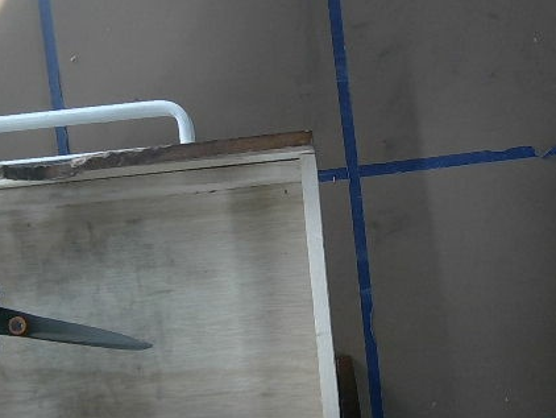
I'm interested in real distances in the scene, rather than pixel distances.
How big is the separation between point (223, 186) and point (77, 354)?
0.495 ft

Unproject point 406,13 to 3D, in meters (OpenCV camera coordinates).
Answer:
(0.105, -0.160, 0.503)

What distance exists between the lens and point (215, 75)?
519 millimetres

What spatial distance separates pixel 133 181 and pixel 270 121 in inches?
6.56

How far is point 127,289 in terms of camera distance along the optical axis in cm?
41.7

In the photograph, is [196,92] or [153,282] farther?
[196,92]

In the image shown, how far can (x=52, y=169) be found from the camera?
1.234ft

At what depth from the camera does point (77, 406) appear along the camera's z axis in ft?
1.360

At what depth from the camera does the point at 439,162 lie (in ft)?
1.662

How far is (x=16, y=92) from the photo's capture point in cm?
53.5

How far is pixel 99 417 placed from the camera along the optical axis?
0.413m

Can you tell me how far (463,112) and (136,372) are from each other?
32.5cm

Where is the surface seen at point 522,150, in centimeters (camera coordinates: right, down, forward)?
(20.3, -4.8, 50.0)

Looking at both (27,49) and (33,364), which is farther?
(27,49)

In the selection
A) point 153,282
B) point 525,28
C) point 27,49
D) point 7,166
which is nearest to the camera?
point 7,166

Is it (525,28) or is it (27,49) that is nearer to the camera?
(525,28)

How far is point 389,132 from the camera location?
0.509 metres

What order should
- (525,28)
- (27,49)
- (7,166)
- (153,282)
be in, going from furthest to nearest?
(27,49) → (525,28) → (153,282) → (7,166)

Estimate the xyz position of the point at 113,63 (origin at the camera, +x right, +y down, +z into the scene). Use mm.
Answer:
(-137, -121, 526)

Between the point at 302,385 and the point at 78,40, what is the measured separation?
13.39 inches

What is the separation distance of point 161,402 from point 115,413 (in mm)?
32

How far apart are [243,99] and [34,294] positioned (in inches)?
8.79

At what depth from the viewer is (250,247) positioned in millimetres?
411
